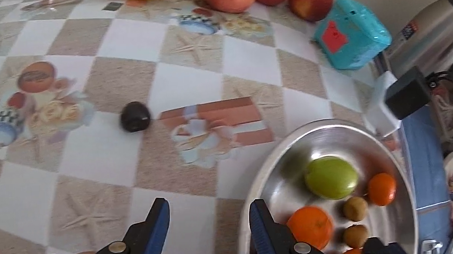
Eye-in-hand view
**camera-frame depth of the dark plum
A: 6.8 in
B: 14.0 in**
A

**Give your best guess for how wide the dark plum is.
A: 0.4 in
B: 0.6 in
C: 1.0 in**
C

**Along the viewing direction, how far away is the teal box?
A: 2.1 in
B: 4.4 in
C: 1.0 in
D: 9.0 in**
D

